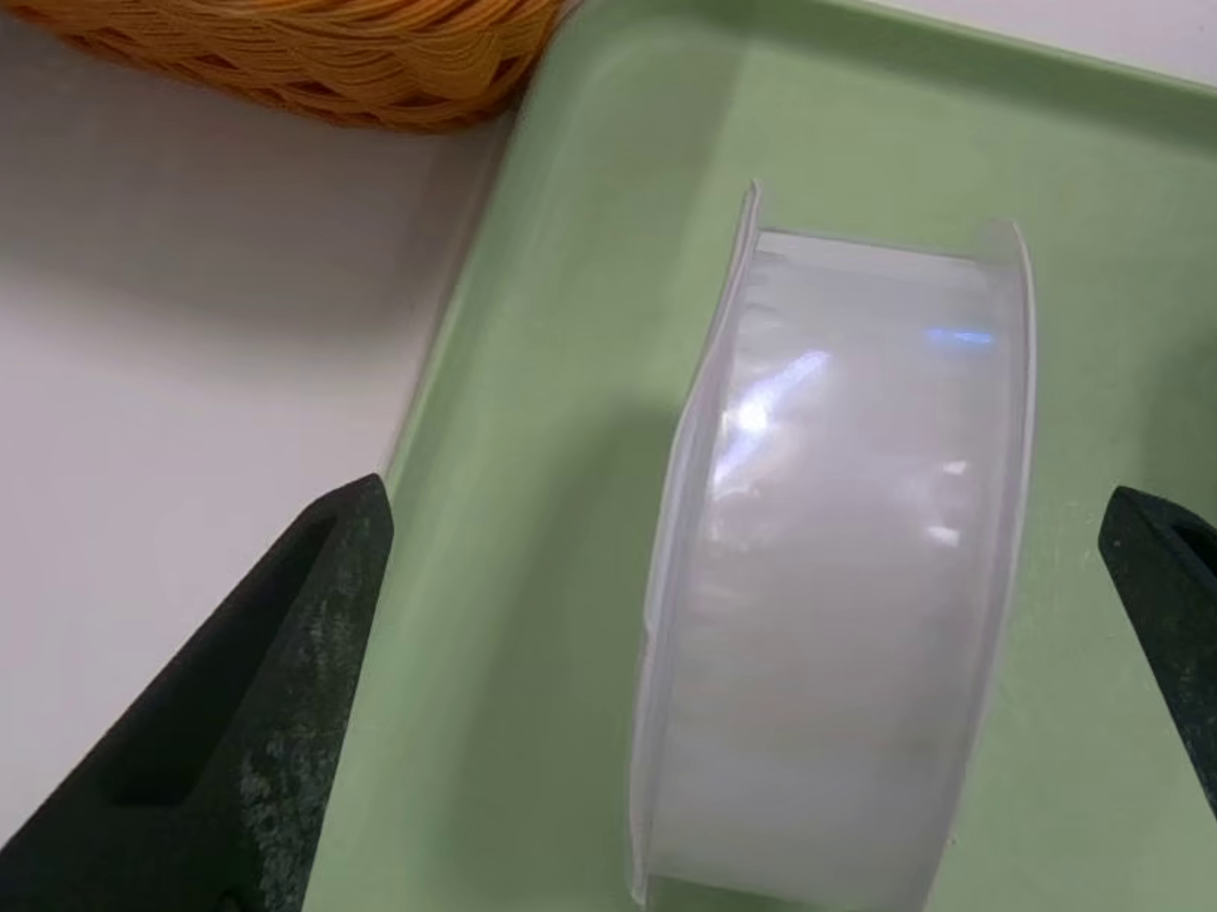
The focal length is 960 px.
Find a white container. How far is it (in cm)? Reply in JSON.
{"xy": [838, 594], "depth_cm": 9.8}
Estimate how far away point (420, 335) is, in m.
0.21
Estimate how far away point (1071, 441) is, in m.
0.20
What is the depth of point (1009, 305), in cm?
11.3
